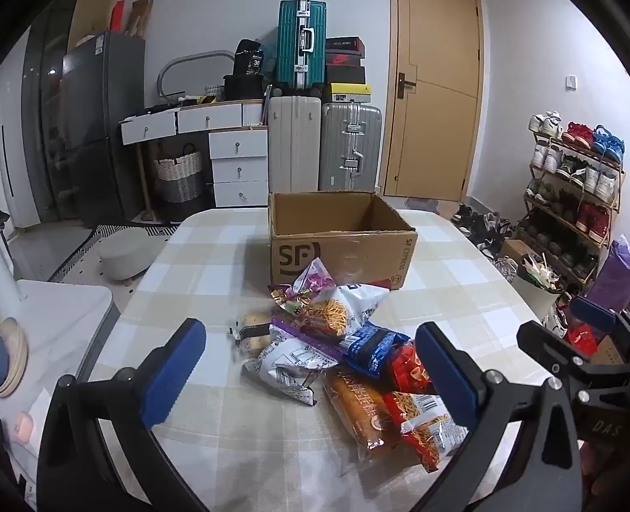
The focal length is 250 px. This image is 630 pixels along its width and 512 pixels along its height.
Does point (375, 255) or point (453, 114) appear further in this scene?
point (453, 114)

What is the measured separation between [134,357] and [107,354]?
0.049 m

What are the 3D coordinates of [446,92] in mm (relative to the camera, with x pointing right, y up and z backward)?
(1221, 1483, -1719)

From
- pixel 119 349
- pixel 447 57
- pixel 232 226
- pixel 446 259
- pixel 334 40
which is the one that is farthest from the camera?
pixel 447 57

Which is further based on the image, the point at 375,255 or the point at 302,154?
the point at 302,154

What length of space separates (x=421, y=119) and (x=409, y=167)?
467 mm

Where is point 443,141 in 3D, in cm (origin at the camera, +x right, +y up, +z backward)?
(121.5, 106.9, -198.2)

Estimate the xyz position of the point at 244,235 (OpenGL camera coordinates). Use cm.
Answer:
(-14.2, 4.2, -49.9)

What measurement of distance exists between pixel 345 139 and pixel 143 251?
125.7 centimetres

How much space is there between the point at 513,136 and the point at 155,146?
282.3 centimetres

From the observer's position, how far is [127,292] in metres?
0.941

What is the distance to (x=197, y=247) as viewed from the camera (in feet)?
1.492

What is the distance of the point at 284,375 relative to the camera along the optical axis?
8.89 inches

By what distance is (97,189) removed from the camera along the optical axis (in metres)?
1.291

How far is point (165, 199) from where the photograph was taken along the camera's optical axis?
1500mm

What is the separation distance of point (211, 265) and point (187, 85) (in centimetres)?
181.0

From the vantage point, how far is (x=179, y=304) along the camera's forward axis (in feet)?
1.056

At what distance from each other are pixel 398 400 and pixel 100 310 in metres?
0.568

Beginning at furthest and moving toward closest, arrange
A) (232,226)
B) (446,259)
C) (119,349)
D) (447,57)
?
(447,57), (232,226), (446,259), (119,349)

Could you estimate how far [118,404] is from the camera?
0.045 m

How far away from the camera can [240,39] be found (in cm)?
127.2

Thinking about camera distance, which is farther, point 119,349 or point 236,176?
point 236,176

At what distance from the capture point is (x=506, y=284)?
39.6 cm
